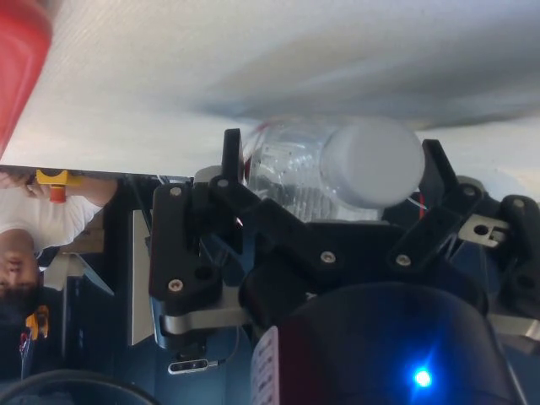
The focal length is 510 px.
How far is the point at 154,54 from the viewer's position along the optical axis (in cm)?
14.8

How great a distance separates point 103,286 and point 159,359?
0.977 meters

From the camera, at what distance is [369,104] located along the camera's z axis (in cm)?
20.8

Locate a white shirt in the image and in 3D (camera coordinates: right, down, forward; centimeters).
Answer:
[33, 223], at (-85.1, 4.1, 184.9)

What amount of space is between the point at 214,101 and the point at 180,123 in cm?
6.2

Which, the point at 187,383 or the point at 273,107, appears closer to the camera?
the point at 273,107

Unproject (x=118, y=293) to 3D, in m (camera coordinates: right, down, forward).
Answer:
(-1.023, 0.545, 3.446)

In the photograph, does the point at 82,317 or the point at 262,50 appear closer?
the point at 262,50

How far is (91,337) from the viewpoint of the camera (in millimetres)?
3772

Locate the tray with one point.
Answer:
[21,58]

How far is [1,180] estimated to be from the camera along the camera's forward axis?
1.430m

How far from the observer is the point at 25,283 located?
1.798 metres

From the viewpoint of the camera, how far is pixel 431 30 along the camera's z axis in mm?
125

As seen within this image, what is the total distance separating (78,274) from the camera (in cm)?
346.5

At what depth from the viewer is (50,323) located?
3735 mm

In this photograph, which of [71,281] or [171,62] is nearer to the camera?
[171,62]

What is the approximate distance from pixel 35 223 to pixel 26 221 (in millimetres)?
30

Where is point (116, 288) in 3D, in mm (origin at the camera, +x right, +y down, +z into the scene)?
(-1047, 520, 3468)

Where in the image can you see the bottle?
(290, 169)

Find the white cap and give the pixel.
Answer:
[373, 162]

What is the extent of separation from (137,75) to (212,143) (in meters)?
0.167
